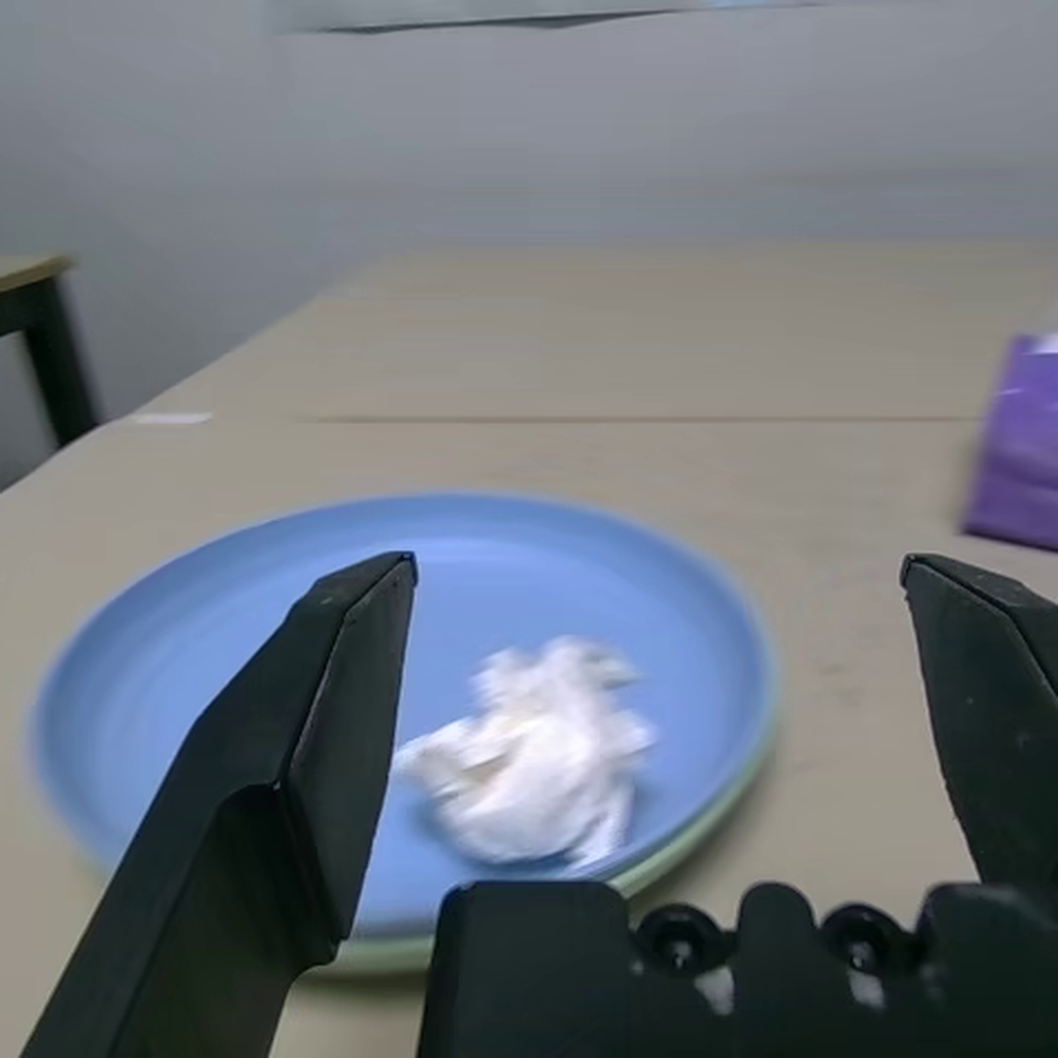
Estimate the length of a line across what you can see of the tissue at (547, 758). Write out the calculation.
Physical size ~ 5.6 cm
Edges: (458, 850), (633, 670)
Apparent size = sqrt((633 - 458)**2 + (850 - 670)**2) = 251 px
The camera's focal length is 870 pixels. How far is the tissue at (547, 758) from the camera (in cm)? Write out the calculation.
Depth = focal length * physical size / apparent size = 870 * 5.6 / 251 = 19.4 cm
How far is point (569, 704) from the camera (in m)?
0.189
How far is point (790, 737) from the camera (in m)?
0.245
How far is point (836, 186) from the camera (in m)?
1.333
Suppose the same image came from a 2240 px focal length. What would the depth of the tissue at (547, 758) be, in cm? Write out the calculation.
Depth = focal length * physical size / apparent size = 2240 * 5.6 / 251 = 50.0 cm
